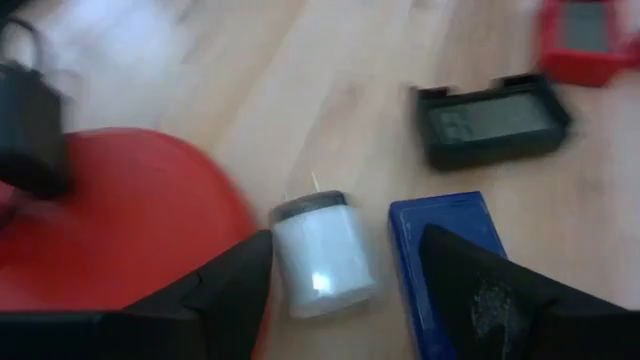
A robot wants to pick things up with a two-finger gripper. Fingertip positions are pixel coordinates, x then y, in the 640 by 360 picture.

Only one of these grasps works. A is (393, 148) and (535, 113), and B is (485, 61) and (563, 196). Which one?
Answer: B

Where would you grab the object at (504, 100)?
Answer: [[464, 82], [506, 183]]

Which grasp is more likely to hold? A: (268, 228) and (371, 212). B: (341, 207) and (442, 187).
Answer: A

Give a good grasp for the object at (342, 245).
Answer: [[257, 277], [395, 248]]

